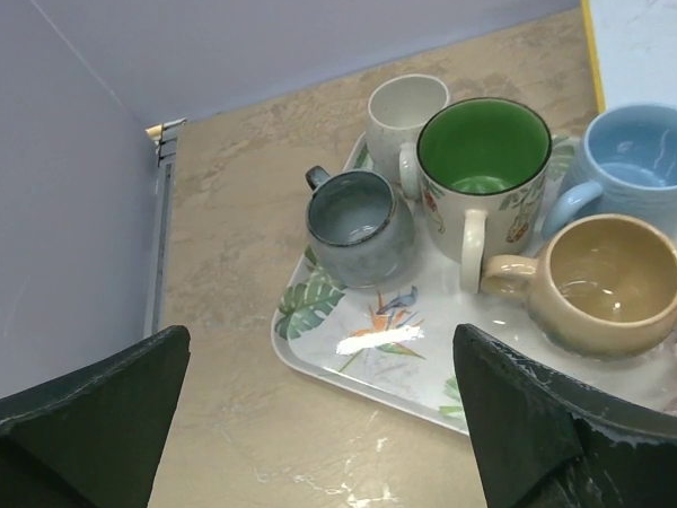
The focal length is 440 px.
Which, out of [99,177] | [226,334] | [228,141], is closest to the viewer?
[226,334]

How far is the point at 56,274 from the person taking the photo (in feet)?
1.38

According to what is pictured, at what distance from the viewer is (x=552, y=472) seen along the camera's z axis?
79 millimetres

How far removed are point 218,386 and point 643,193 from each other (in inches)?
15.68

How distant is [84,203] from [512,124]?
44.5cm

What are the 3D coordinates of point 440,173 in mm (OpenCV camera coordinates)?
(93, -73, 398)

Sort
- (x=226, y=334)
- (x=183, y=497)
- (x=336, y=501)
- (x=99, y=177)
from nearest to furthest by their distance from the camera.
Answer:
1. (x=336, y=501)
2. (x=183, y=497)
3. (x=226, y=334)
4. (x=99, y=177)

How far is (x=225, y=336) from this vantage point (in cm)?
44.9

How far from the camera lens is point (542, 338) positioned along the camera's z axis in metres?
0.36

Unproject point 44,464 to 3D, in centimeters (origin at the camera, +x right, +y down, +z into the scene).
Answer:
(-5.1, 3.7, 7.6)

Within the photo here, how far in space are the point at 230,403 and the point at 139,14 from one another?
1.512 feet

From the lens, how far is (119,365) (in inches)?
4.11

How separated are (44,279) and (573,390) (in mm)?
453

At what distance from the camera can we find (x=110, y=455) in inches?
3.82

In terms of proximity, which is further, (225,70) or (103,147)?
(225,70)

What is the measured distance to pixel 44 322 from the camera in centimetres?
39.4

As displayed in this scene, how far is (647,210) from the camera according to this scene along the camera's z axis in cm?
33.0

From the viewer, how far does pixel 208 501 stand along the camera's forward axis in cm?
37.7

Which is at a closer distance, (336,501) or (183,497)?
(336,501)

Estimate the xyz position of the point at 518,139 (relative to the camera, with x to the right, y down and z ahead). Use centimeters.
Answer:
(15.0, -9.5, 36.3)

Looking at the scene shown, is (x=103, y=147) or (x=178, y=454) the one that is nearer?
(x=178, y=454)

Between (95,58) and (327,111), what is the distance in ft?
0.99

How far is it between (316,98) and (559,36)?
31.2 centimetres
